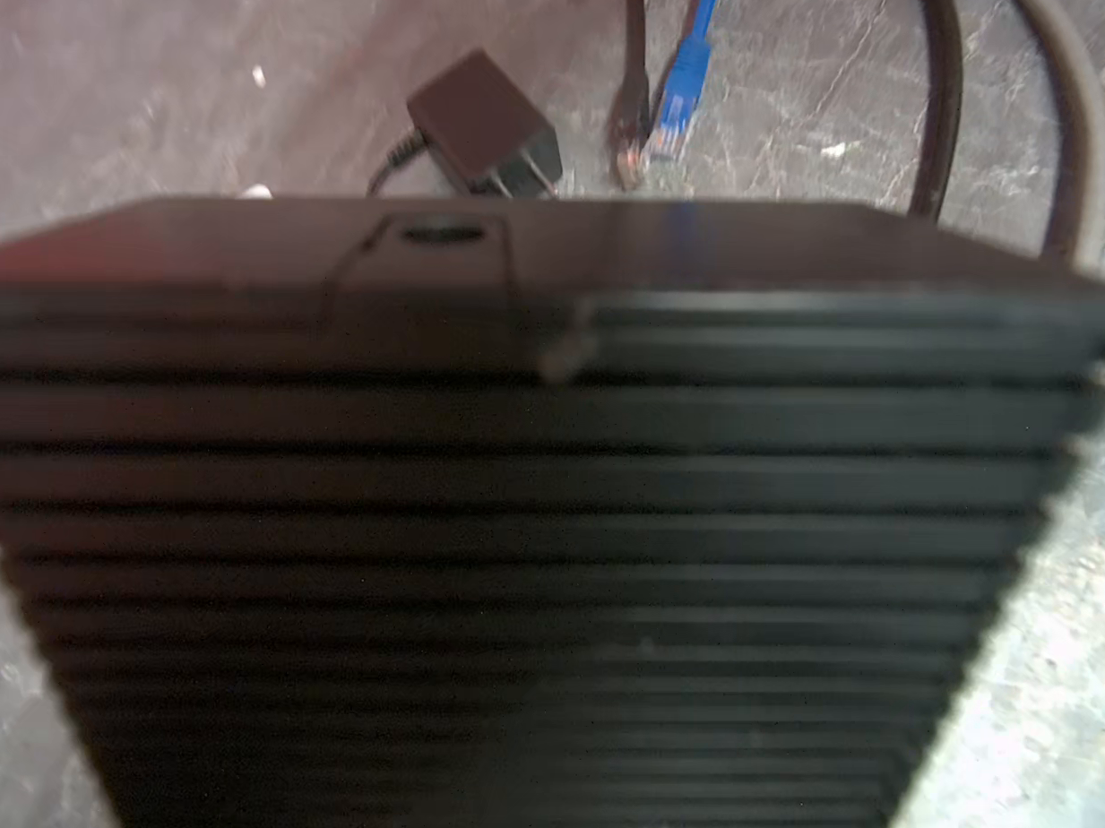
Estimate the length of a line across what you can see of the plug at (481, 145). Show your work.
True size: about 3.7 cm
Edge pixels: (443, 173), (535, 107)
Size in pixels = sqrt((535 - 443)^2 + (173 - 107)^2) = 113 px
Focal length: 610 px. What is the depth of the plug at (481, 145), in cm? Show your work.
Depth = focal length * true size / size in pixels = 610 * 3.7 / 113 = 20.0 cm
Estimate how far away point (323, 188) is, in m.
0.25
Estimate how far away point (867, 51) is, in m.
0.21
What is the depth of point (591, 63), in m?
0.24
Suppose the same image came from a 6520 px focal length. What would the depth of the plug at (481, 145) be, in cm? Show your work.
Depth = focal length * true size / size in pixels = 6520 * 3.7 / 113 = 213.5 cm
